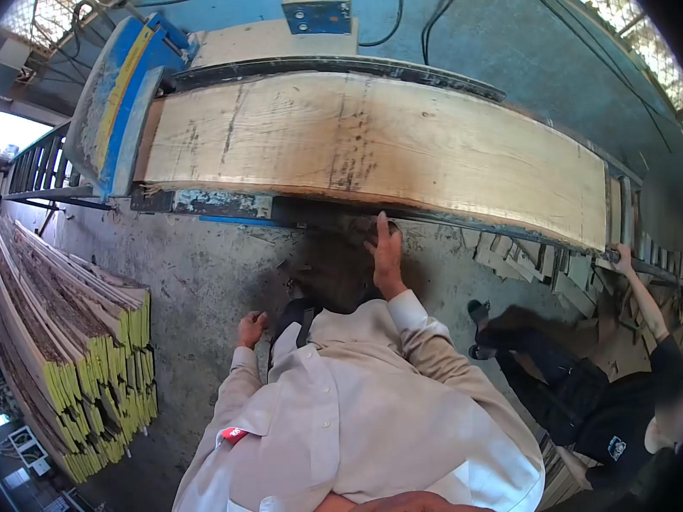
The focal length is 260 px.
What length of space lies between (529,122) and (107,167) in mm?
1098

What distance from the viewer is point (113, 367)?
1.029 metres

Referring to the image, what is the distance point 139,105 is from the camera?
1.441ft

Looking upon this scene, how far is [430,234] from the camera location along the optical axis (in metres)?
1.414

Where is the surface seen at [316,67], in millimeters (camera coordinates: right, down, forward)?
(-55, -466, 520)

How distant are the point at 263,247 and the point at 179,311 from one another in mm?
814

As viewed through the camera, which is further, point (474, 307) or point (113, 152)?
point (474, 307)

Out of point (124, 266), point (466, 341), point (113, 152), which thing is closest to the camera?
point (113, 152)

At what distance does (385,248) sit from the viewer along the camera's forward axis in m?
0.505

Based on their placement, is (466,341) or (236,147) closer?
(236,147)

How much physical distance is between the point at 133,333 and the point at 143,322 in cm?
12.8

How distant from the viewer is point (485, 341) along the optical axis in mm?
1379

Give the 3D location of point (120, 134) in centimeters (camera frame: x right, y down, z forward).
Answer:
(-55.9, -31.7, 43.5)

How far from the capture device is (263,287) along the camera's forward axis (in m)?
1.504

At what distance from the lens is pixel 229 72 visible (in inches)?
21.27

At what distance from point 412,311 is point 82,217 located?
290.3 cm

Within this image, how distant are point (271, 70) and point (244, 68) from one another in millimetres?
77

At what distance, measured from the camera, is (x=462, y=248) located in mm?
1404

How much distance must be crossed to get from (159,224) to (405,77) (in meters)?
1.783

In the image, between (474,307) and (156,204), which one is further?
(474,307)

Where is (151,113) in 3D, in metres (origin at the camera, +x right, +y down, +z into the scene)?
(-0.581, -0.450, 0.561)

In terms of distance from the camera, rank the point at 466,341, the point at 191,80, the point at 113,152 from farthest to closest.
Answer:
the point at 466,341, the point at 191,80, the point at 113,152

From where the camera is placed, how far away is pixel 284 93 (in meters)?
0.543
